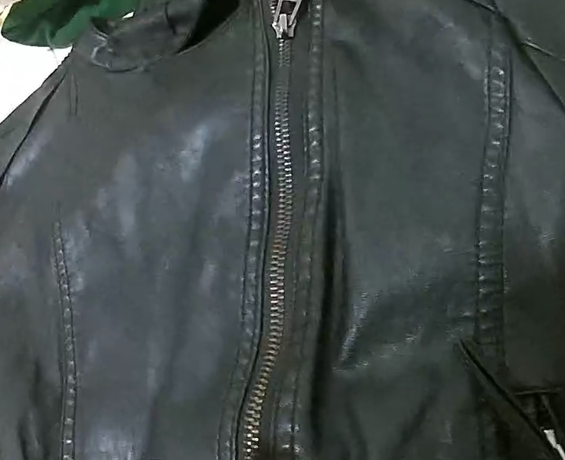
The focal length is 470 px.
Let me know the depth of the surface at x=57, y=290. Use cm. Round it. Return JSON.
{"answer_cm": 24}

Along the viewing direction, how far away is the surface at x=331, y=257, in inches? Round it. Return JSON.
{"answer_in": 7}

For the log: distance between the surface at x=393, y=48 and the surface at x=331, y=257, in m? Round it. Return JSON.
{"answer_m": 0.10}

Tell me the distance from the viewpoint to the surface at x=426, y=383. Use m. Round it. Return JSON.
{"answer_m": 0.14}

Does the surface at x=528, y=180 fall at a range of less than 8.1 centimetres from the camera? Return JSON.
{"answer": false}

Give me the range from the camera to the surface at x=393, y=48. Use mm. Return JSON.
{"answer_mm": 192}

